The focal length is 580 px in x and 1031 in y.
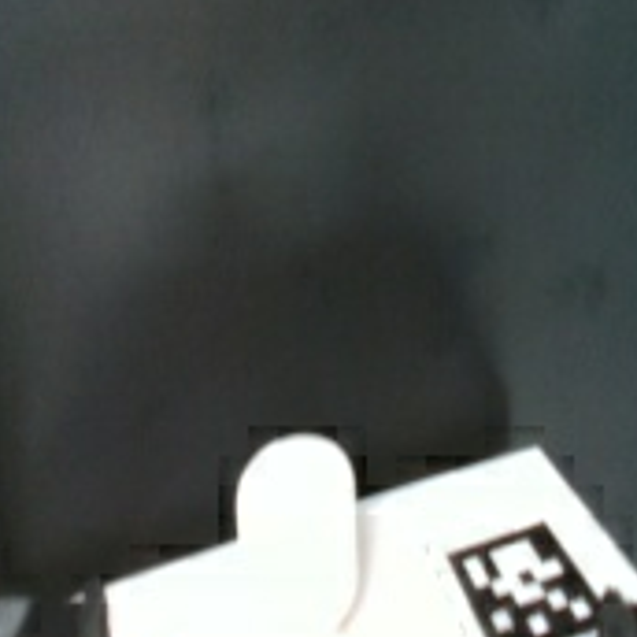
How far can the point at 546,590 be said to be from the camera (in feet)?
0.347

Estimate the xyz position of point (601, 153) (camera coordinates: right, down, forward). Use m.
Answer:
(0.062, -0.020, 0.129)

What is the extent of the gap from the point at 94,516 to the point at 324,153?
0.204ft

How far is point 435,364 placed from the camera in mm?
128

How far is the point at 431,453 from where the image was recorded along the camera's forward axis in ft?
0.432

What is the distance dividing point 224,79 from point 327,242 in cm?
2.7

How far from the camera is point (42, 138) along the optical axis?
10.7cm

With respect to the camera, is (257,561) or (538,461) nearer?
(257,561)

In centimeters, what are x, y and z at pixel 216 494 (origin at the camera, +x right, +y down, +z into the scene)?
(-2.2, 2.1, 12.3)

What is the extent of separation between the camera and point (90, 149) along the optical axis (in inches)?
4.27

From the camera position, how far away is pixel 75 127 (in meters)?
0.107

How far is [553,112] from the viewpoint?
0.125 metres

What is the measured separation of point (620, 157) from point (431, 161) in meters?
0.044

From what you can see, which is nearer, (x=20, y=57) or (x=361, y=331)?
(x=20, y=57)

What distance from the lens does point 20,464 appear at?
0.114m

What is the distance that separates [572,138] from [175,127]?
0.273 feet

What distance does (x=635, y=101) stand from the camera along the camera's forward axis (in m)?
0.129

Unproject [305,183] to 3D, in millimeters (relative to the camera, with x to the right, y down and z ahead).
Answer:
(-3, -15, 117)

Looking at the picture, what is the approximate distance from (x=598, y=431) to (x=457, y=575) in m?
0.051

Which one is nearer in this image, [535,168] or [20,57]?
[20,57]
